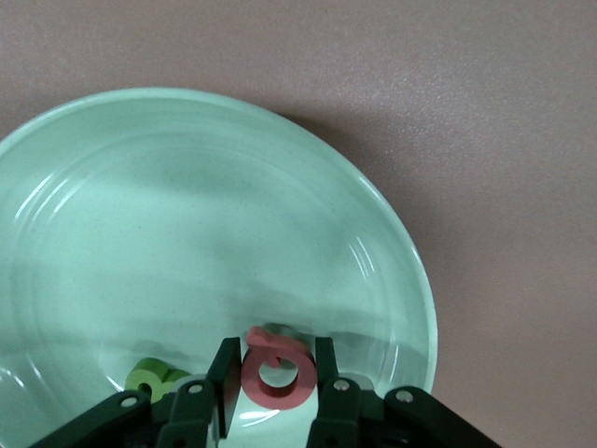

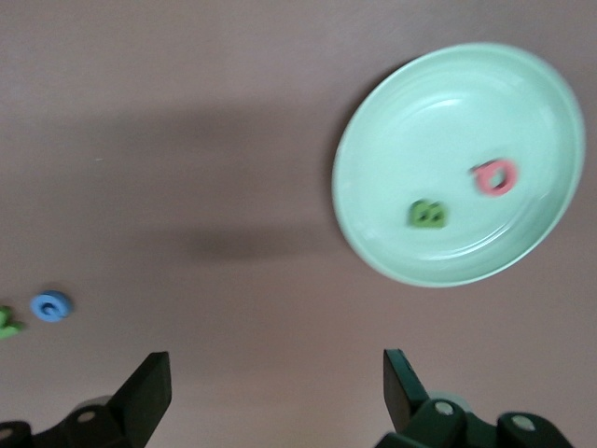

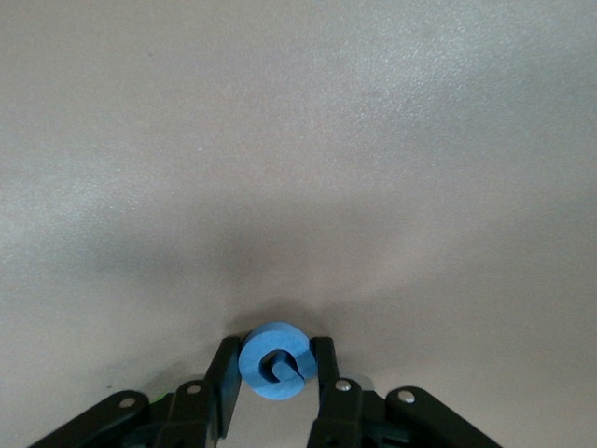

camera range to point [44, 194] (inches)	5.7
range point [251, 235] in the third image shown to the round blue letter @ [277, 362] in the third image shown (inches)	2.1
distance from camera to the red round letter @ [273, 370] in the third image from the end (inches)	6.2
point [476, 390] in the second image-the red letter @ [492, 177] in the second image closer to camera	red letter @ [492, 177] in the second image
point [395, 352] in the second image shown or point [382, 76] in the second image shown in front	point [395, 352] in the second image shown
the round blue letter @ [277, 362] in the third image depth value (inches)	5.8
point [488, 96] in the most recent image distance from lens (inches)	5.5
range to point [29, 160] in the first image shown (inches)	5.2
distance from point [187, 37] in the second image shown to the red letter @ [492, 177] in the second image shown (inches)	10.8
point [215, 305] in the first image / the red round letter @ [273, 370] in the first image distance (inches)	1.5
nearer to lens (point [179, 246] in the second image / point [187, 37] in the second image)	point [187, 37] in the second image
